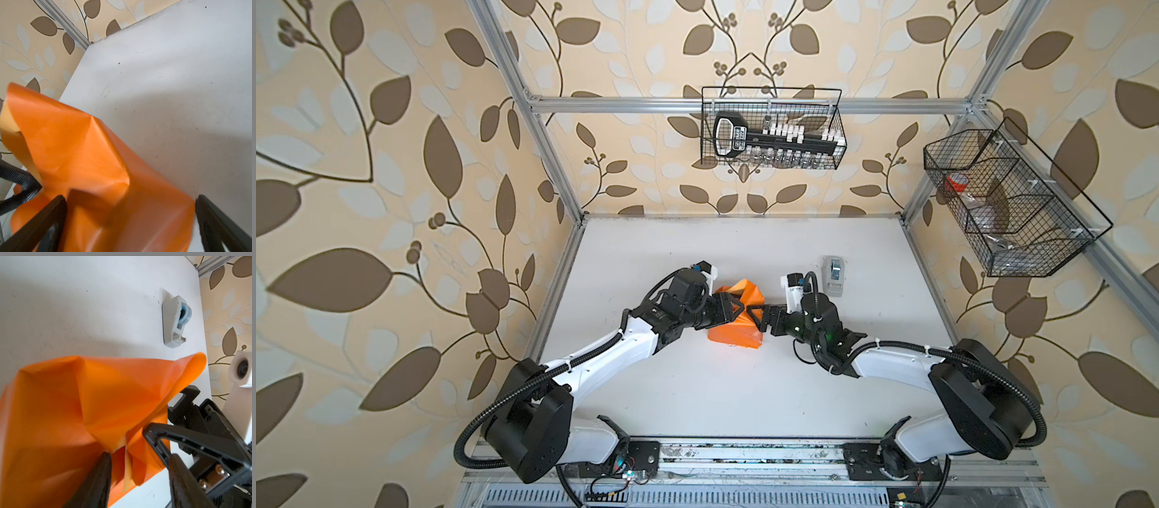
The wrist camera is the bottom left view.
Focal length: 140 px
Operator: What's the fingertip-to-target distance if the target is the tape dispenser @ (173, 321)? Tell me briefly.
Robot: 34.6 cm.
